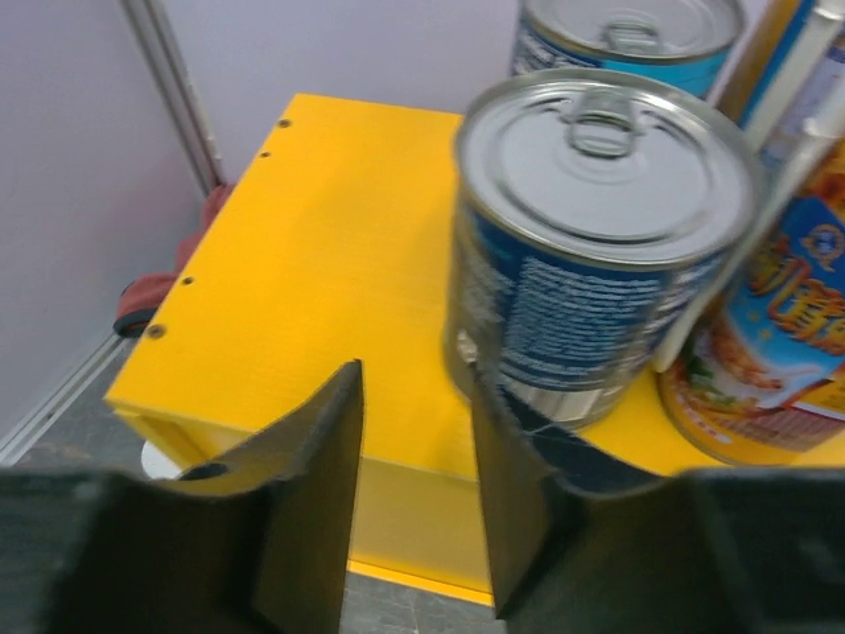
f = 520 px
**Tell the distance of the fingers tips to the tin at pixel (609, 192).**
The fingertips are 7.4cm from the tin at pixel (609, 192).

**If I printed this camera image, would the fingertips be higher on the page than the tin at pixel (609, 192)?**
No.

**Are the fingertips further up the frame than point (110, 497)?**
Yes.

